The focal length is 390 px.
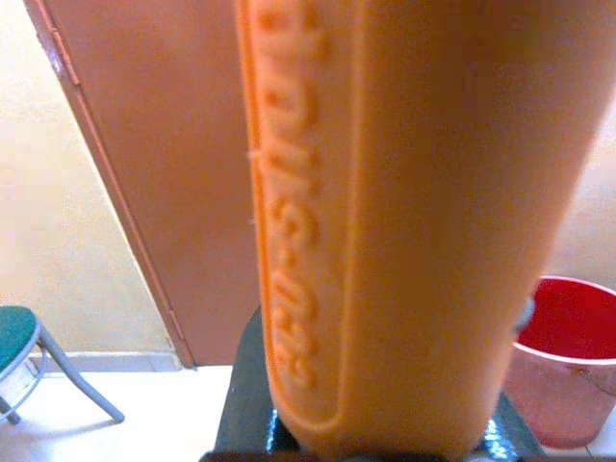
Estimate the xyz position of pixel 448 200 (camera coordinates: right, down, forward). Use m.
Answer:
(0.016, -0.004, 0.046)

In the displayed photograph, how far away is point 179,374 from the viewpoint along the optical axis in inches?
44.80

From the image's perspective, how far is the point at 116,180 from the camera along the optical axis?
2.921ft

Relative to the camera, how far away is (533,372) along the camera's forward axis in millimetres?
730

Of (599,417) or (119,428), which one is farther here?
(119,428)

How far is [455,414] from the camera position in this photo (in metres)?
0.060

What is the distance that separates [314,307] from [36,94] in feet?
3.306

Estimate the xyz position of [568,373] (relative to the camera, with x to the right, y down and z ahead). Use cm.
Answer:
(45.2, 25.3, 68.7)

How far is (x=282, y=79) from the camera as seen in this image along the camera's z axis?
0.158ft

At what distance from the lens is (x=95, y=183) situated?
0.904 m

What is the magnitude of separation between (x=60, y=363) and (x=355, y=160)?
42.81 inches

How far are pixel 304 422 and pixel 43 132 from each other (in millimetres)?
1022

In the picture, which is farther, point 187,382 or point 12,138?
point 187,382

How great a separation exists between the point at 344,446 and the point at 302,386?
0.041 feet

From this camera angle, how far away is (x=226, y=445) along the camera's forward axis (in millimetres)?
66

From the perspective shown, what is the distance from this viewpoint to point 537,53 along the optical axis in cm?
3.9

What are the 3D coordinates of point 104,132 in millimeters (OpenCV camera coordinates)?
(-455, -215, 839)

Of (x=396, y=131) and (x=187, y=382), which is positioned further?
(x=187, y=382)

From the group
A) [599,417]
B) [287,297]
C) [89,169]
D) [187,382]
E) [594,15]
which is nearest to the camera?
[594,15]

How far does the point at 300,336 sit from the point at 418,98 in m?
0.039

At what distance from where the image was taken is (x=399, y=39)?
0.040 m

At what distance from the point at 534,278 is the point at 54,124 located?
102.2 cm

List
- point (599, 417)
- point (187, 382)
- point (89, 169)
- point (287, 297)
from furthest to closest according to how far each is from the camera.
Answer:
point (187, 382) > point (89, 169) > point (599, 417) > point (287, 297)
